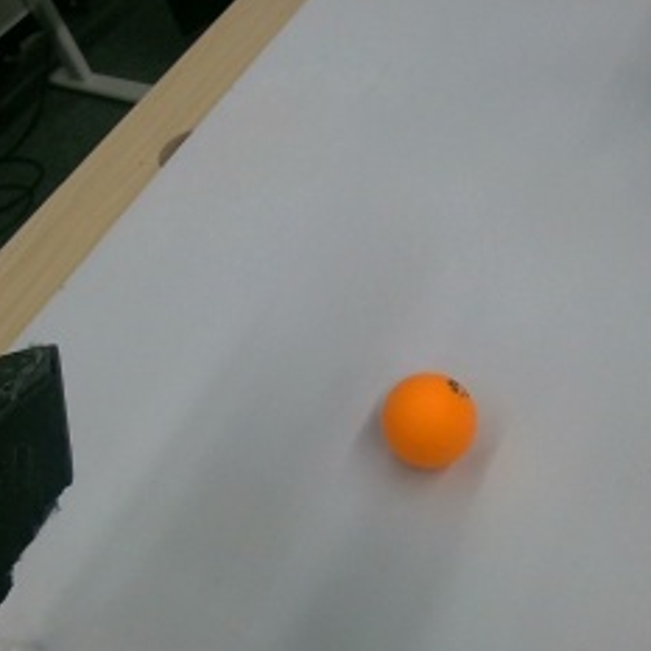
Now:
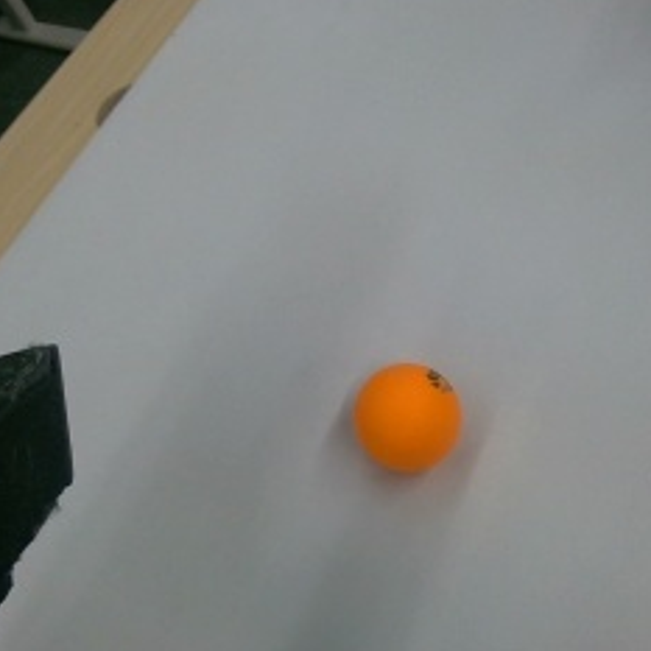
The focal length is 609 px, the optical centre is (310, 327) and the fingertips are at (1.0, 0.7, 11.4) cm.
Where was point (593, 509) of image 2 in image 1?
[598, 508]
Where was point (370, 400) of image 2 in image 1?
[396, 405]
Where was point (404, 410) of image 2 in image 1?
[425, 413]
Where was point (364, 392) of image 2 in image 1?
[391, 398]
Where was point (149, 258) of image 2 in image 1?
[200, 282]
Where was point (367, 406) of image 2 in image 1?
[393, 410]
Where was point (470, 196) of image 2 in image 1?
[491, 232]
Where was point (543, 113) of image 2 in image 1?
[560, 161]
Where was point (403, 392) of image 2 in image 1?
[426, 397]
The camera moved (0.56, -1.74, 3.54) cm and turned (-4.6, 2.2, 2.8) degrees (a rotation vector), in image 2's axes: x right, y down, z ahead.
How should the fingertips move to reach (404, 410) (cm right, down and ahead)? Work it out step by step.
Same point in image 1: (425, 413)
Lens distortion: small
Without the rotation = (425, 413) rotated by (4.6, -2.2, -2.8) degrees = (403, 358)
Shift in y = 358 - 410 = -52 px
Pixels from centre = 358 - 327 = 31 px
Depth = (focal length * move down - pixels from centre * move ahead) / shift = (609 * (-1.74) - 31 * 3.54) / (-52) = (-1059.66 - 109.74) / (-52) = -1169.4 / (-52) = 22.5 cm
Right of the camera = (x - centre x) * depth / focal length = (404 - 310) * 22.5 / 609 = 3.5 cm
Down from the camera = (y - centre y) * depth / focal length = (410 - 327) * 22.5 / 609 = 3.1 cm
From the fingertips = (right, down, depth) - fingertips = (3.5, 3.1, 22.5) - (1.0, 0.7, 11.4) = (2.5, 2.4, 11.1) cm
Between the fingers? no
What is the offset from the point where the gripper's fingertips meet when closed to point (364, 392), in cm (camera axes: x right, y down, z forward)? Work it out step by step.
Same point in image 1: (391, 398)
Lens distortion: small
Without the rotation = (391, 398) rotated by (4.6, -2.2, -2.8) degrees = (369, 345)
Shift in y = 345 - 392 = -47 px
Pixels from centre = 345 - 327 = 18 px
Depth = (focal length * move down - pixels from centre * move ahead) / shift = (609 * (-1.74) - 18 * 3.54) / (-47) = (-1059.66 - 63.72) / (-47) = -1123.38 / (-47) = 23.9 cm
Right of the camera = (x - centre x) * depth / focal length = (364 - 310) * 23.9 / 609 = 2.1 cm
Down from the camera = (y - centre y) * depth / focal length = (392 - 327) * 23.9 / 609 = 2.6 cm
From the fingertips = (right, down, depth) - fingertips = (2.1, 2.6, 23.9) - (1.0, 0.7, 11.4) = (1.1, 1.9, 12.5) cm
Between the fingers? no
